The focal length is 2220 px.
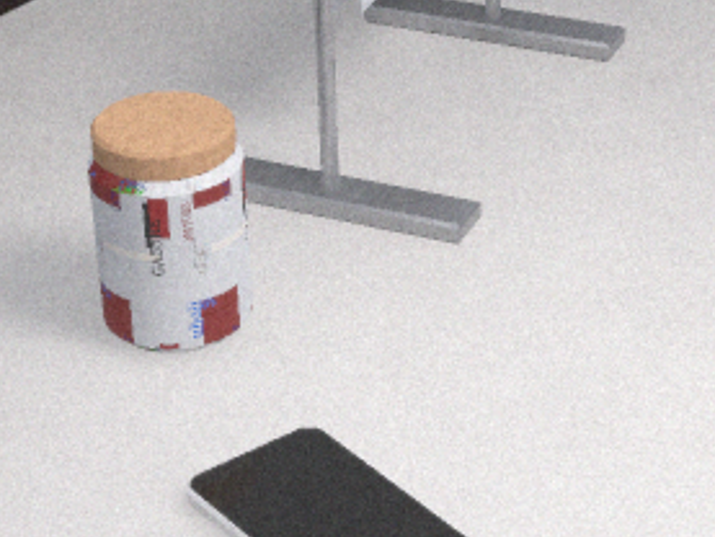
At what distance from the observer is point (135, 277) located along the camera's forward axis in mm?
1041

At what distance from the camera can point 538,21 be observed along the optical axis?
1.351 meters

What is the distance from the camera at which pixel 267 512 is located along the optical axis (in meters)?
0.941

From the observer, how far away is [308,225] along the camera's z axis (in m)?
1.168

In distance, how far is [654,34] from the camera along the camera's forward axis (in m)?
1.359

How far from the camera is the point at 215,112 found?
1043mm

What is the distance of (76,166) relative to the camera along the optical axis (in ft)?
4.046

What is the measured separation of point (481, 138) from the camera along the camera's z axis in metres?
1.248

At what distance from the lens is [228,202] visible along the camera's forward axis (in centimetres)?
103.5
